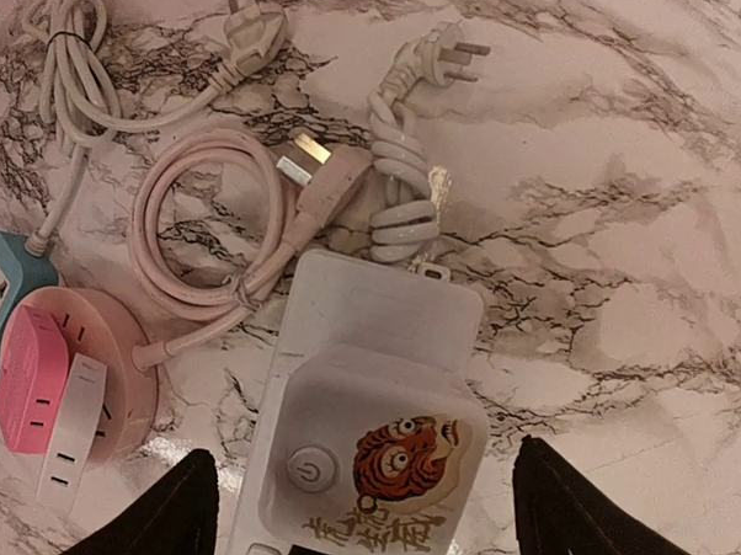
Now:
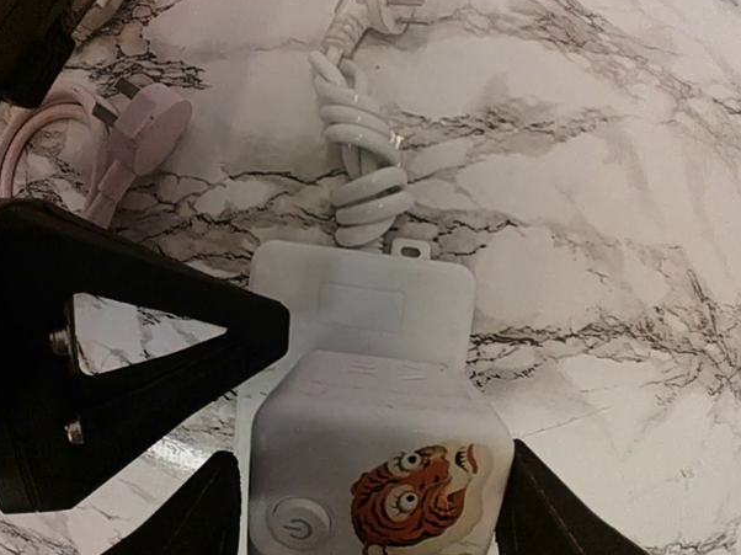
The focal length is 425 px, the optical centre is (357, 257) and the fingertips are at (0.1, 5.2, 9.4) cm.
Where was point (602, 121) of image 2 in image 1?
[693, 191]
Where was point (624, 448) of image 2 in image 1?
[702, 466]
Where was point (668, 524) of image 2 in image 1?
[732, 535]
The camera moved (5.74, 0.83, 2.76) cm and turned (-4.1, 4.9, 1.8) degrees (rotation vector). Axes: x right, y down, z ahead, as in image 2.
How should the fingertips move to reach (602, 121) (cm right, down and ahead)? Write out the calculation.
Match in image 1: (693, 191)
Lens distortion: too large to triangulate
Depth by eye: about 17.6 cm
Right of the camera: about 11.9 cm
Down from the camera: about -6.6 cm
From the fingertips = (right, down, depth) - fingertips = (11.9, -6.6, 17.6) - (0.1, 5.2, 9.4) = (11.8, -11.8, 8.2) cm
Would the fingertips close on that exact spot? no
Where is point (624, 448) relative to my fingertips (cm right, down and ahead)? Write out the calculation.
Match in image 1: (702, 466)
Lens distortion: too large to triangulate
Depth by eye: about 16.9 cm
Right of the camera: about 13.4 cm
Down from the camera: about 9.5 cm
From the fingertips = (right, down, depth) - fingertips = (13.4, 9.5, 16.9) - (0.1, 5.2, 9.4) = (13.3, 4.3, 7.5) cm
Would the fingertips close on that exact spot? no
